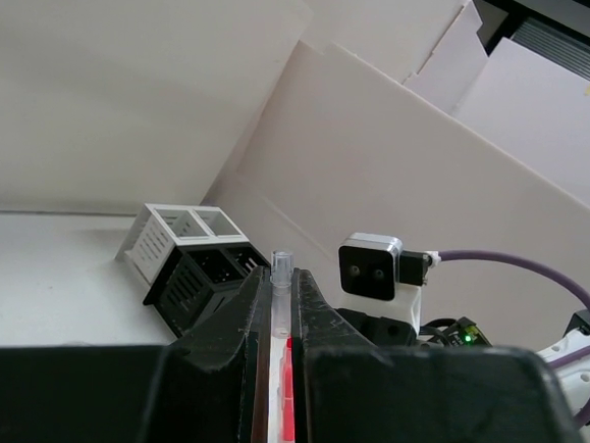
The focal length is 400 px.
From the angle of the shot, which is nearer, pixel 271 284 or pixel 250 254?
pixel 271 284

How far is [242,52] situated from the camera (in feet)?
2.639

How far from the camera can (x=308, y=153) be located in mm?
949

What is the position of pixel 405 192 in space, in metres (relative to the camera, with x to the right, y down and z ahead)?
(0.230, -0.060, 0.831)

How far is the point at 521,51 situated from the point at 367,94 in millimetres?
1349

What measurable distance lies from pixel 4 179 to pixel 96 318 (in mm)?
283

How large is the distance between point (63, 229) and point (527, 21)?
3.654m

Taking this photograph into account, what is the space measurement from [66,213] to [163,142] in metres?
0.231

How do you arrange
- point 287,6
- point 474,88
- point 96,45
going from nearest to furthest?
1. point 96,45
2. point 287,6
3. point 474,88

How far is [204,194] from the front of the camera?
1033 millimetres

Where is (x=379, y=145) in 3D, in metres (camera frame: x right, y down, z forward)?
(0.181, -0.162, 0.857)

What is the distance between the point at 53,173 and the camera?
27.64 inches

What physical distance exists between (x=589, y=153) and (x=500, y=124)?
1.211 ft

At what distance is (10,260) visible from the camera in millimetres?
587

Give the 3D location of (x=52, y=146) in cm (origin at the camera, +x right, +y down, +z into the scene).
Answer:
(-40.5, -12.5, 66.9)

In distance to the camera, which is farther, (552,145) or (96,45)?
(552,145)

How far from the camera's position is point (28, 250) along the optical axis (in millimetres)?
623

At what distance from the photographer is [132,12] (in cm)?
61.4

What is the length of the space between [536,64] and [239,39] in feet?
5.088

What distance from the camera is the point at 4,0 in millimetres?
504

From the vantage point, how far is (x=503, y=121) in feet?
5.862

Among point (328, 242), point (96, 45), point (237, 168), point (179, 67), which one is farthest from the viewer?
point (237, 168)

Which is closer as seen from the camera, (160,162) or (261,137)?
(160,162)
